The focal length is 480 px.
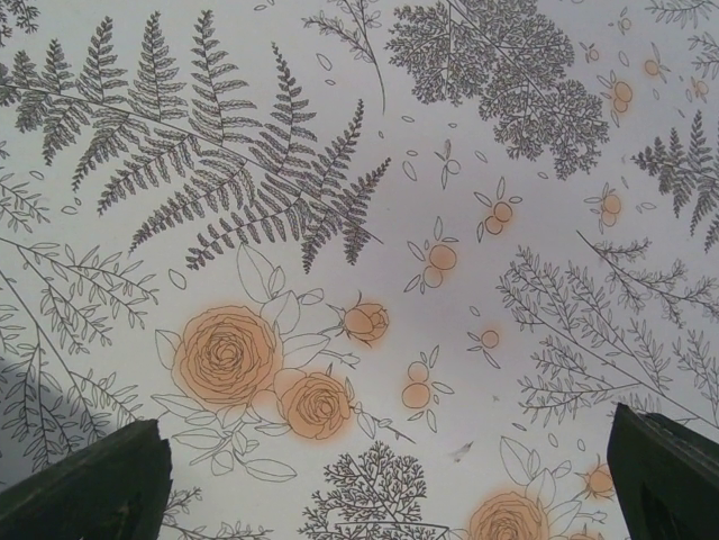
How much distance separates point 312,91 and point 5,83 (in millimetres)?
113

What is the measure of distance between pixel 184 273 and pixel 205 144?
0.05m

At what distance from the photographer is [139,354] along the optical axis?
0.19 meters

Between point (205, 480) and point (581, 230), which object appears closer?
point (205, 480)

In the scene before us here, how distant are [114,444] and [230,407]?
0.369ft

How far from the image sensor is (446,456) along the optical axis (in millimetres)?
207

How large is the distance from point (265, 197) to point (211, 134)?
33 mm

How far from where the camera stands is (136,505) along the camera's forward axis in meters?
0.09

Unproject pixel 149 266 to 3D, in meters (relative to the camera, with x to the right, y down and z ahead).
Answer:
(-0.080, -0.001, 0.190)

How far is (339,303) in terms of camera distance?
0.667ft

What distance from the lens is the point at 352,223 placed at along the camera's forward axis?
0.679 feet

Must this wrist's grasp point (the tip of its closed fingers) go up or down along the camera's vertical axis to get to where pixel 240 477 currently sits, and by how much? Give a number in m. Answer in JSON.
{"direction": "down", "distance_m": 0.046}

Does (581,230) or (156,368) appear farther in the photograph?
(581,230)

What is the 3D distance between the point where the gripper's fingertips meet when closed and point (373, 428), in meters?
0.11

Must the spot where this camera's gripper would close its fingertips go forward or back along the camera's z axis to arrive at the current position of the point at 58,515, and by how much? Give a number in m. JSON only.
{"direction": "back", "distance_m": 0.026}

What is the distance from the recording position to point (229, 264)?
196mm

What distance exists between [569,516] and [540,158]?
0.17 meters

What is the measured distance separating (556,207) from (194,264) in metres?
0.17

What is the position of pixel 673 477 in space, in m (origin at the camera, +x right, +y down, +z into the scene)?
(0.052, 0.034, 0.076)

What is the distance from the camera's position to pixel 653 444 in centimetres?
8.0

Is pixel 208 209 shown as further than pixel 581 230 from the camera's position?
No

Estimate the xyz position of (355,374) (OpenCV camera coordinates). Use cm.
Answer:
(-0.1, 4.4, 20.2)

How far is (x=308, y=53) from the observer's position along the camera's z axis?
8.21 inches

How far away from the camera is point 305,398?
198mm

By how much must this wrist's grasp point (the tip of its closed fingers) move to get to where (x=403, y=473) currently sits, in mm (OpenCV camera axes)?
(11, 51, 109)
